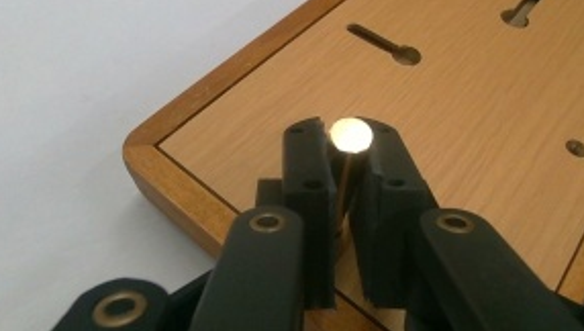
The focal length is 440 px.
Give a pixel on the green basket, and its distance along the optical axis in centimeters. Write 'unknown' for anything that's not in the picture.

unknown

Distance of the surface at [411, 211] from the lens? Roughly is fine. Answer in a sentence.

The depth of the surface at [411, 211] is 8 cm.

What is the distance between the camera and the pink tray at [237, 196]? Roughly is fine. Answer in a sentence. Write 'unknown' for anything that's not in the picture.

unknown

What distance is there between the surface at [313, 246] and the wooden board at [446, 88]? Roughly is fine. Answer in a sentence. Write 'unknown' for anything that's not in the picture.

The actual distance between the surface at [313, 246] and the wooden board at [446, 88] is close to 9 cm.

